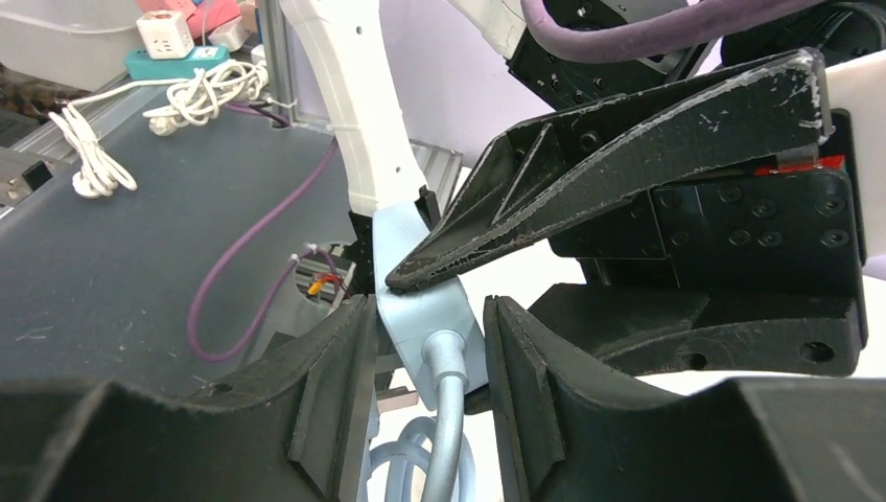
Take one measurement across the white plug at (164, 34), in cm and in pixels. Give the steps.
True span ≈ 7.0 cm
Edge pixels: (144, 42), (187, 27)
Span in pixels = sqrt((187 - 144)^2 + (42 - 27)^2) = 46 px
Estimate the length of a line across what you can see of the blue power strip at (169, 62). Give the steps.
True span ≈ 16.5 cm
Edge pixels: (127, 65), (227, 60)
Span in pixels = sqrt((227 - 127)^2 + (65 - 60)^2) = 100 px
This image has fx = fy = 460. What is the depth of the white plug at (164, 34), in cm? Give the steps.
Distance from the camera = focal length * true span / span in pixels = 460 * 7.0 / 46 = 70.0 cm
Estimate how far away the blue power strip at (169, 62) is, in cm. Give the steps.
Distance from the camera = focal length * true span / span in pixels = 460 * 16.5 / 100 = 75.9 cm
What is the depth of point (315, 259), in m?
0.566
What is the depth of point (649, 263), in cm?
16.4
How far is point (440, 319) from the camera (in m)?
0.136
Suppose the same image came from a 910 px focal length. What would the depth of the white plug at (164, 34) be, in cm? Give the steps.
Distance from the camera = focal length * true span / span in pixels = 910 * 7.0 / 46 = 138.5 cm
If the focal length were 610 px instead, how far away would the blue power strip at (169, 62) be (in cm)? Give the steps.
Distance from the camera = focal length * true span / span in pixels = 610 * 16.5 / 100 = 100.7 cm
